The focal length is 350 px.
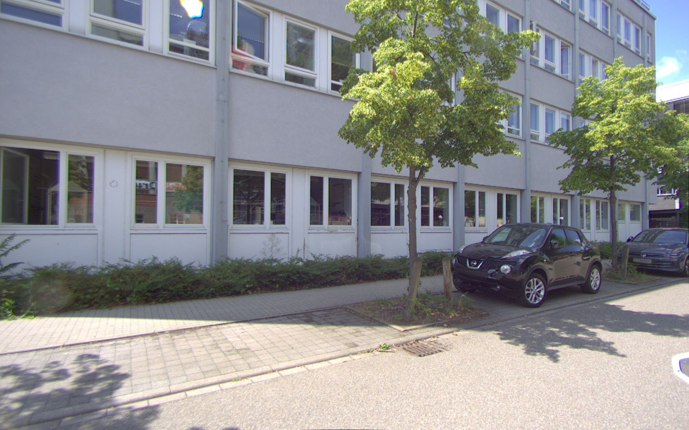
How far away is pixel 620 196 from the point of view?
22.3 meters

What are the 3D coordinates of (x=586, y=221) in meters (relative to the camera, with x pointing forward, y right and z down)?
(20.35, 13.78, 0.22)

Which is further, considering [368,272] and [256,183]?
[256,183]

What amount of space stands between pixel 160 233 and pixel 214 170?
196cm

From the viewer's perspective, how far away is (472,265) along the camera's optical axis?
702 cm

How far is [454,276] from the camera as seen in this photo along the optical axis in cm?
751

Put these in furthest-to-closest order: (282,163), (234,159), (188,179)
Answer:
(188,179), (282,163), (234,159)

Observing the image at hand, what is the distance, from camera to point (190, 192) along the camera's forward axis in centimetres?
1003

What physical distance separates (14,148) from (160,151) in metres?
2.87

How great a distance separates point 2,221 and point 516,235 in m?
11.5

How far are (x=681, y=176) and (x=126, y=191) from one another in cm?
2018

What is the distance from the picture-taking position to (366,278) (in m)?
9.18

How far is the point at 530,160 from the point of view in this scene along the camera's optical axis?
667 inches

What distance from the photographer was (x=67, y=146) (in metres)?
7.72

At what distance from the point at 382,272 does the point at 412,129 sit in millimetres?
4997

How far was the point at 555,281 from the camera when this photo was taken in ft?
24.7

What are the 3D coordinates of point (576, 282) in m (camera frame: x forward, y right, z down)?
(8.40, 5.45, 1.48)

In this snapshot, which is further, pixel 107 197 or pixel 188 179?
pixel 188 179

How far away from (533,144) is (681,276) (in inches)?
335

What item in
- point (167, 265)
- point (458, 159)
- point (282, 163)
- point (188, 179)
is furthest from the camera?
point (188, 179)

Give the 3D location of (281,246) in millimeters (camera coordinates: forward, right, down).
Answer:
(10367, -1911, 820)

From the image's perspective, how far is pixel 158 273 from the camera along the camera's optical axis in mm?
6864

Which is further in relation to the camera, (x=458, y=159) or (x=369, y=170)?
(x=369, y=170)
